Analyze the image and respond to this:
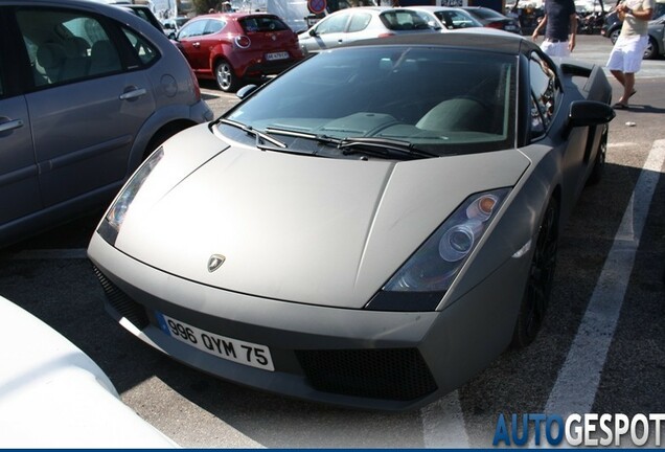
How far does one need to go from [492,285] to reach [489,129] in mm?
965

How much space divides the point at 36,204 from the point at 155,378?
168 cm

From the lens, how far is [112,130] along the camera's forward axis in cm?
420

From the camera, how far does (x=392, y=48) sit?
12.0ft

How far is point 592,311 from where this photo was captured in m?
3.17

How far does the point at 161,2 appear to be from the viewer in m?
26.8

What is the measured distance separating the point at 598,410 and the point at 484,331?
0.58m

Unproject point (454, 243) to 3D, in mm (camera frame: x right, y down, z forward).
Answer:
(434, 62, 2293)

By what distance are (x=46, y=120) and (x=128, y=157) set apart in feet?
2.08

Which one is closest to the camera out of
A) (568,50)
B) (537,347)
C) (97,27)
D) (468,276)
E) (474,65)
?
(468,276)

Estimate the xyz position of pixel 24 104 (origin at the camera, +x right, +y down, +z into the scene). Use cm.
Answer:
(-179, -71, 373)

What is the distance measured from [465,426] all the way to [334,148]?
4.26 feet

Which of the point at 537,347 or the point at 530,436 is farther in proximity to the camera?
the point at 537,347

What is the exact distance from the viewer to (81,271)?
386 centimetres

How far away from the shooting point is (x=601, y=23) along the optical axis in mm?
26312

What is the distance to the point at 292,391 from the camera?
221 cm

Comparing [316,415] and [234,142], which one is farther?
[234,142]

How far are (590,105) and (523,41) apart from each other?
2.59 feet

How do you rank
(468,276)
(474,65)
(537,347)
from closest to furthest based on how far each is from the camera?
(468,276)
(537,347)
(474,65)

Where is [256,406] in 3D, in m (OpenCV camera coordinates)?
(-0.30, 0.71, 2.54)

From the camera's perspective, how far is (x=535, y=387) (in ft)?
8.46

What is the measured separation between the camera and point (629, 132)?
689cm

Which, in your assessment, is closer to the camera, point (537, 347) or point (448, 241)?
point (448, 241)
